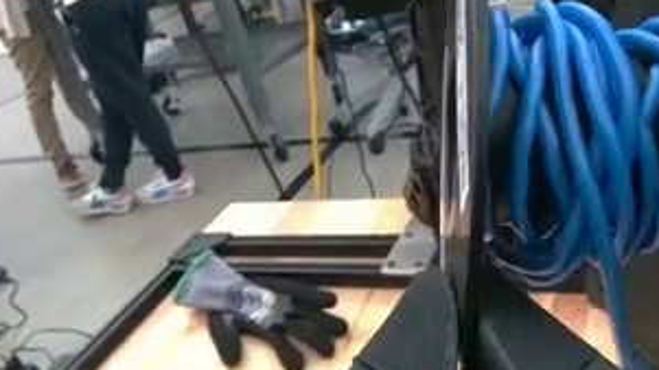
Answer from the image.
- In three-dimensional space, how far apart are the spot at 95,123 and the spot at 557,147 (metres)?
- approximately 3.728 metres
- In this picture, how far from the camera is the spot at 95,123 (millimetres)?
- approximately 3627 millimetres
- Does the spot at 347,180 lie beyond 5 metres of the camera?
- nope
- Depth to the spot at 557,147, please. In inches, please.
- approximately 4.1 inches
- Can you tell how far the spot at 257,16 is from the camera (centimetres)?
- approximately 340.7 centimetres
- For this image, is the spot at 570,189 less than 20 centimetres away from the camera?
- yep
